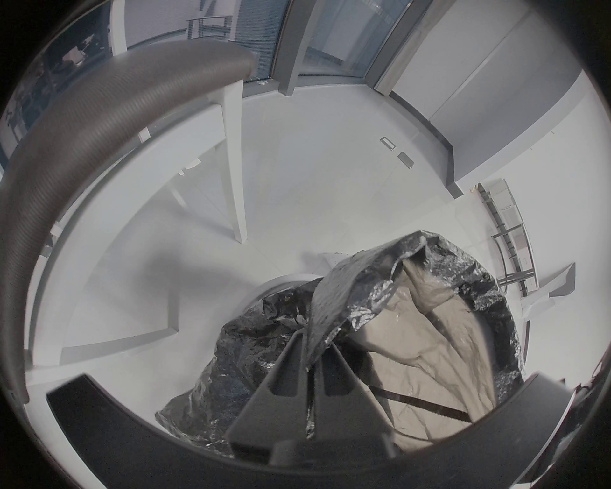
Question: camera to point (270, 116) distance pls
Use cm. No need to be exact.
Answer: 70 cm

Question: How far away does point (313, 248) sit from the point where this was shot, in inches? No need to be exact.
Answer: 21 in

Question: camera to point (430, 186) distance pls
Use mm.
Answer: 960 mm

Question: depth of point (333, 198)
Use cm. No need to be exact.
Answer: 63 cm

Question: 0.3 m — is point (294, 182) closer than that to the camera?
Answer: no

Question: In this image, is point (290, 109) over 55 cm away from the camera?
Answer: yes

